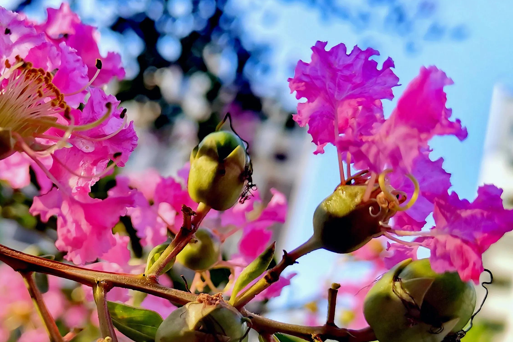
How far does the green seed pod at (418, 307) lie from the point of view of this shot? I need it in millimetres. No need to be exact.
85
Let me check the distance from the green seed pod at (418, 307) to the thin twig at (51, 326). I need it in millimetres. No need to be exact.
42
